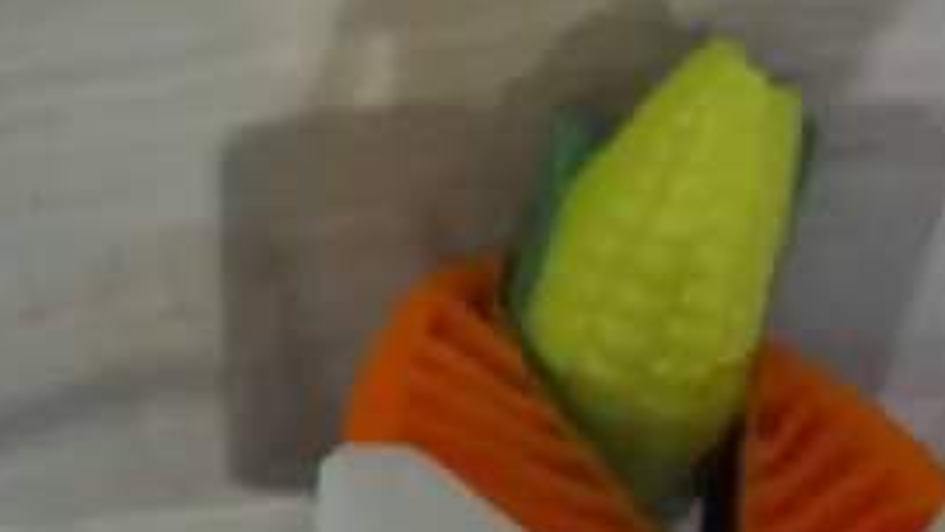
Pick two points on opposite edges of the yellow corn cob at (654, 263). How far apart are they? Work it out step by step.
True size: about 3.2 cm
Edge pixels: (552, 217), (766, 314)
Size in pixels = sqrt((766 - 552)^2 + (314 - 217)^2) = 235 px
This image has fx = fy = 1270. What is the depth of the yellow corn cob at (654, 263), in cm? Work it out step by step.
Distance = focal length * true size / size in pixels = 1270 * 3.2 / 235 = 17.3 cm
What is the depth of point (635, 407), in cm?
17.4
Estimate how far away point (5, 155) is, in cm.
18.2
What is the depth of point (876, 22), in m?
0.18
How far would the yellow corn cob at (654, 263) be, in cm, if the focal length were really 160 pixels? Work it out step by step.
Distance = focal length * true size / size in pixels = 160 * 3.2 / 235 = 2.2 cm
